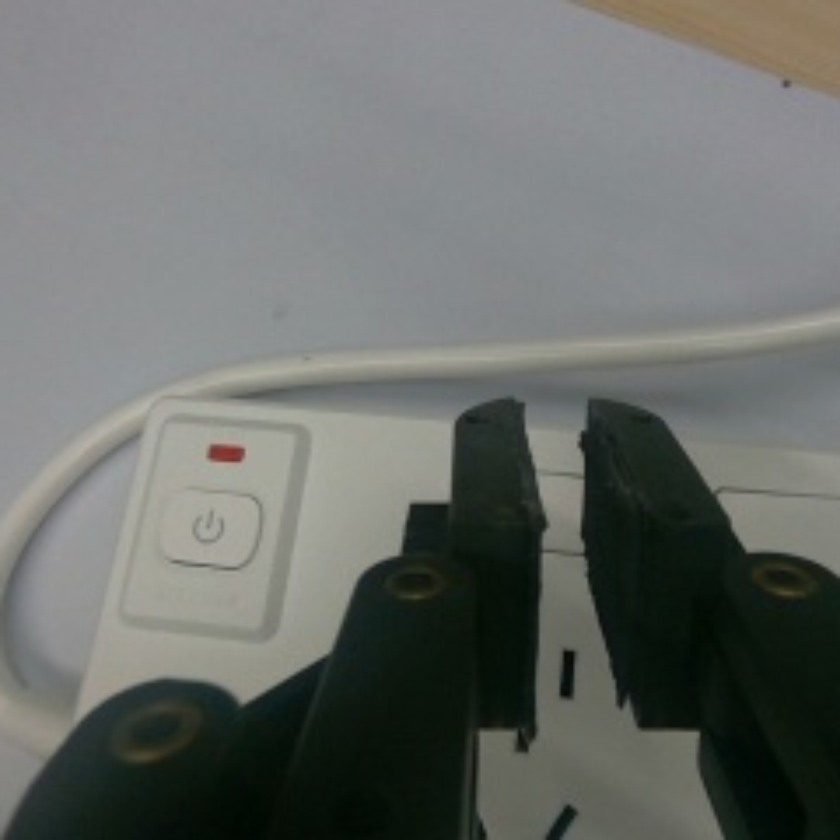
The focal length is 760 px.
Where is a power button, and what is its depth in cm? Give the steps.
Location: (211, 519)
Endpoints: (162, 524), (259, 534)
Size in the image = sqrt((259 - 162)**2 + (534 - 524)**2) = 98 px
Physical size ~ 1.8 cm
Depth = focal length * physical size / size in the image = 760 * 1.8 / 98 = 14.0 cm
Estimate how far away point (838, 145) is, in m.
0.18
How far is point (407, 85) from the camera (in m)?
0.20
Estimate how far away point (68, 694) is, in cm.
15.2
